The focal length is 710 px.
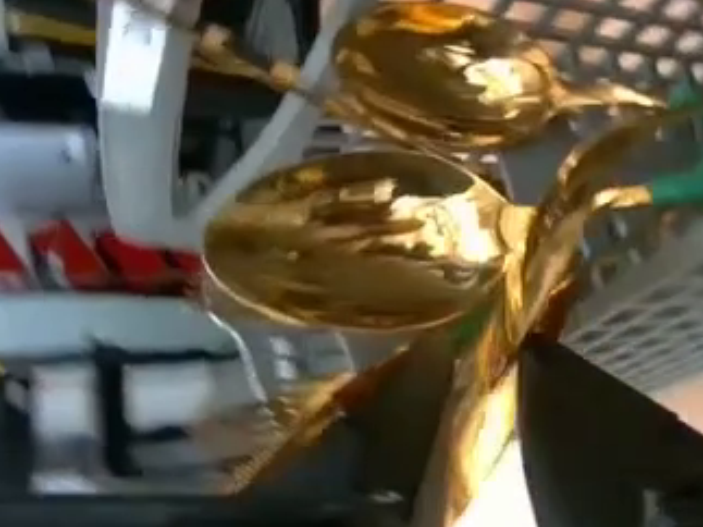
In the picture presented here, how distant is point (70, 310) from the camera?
3.814m

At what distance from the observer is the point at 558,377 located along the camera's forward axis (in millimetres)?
88

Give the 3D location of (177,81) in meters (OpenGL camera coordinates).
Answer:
(-0.043, 0.046, -0.180)

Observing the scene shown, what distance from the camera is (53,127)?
13.310ft

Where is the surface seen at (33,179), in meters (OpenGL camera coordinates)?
(-1.813, 0.485, -4.212)

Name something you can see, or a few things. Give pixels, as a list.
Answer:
- spoon (368, 242)

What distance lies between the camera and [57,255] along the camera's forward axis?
391.3cm

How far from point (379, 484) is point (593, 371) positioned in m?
0.040

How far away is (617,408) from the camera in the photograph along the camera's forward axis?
77 millimetres

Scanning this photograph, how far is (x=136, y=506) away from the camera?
3.7 centimetres

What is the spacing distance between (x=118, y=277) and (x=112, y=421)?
110.9 centimetres

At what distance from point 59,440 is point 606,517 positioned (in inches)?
123.14

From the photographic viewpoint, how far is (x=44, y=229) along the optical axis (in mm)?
4000

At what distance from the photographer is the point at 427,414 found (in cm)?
7.9
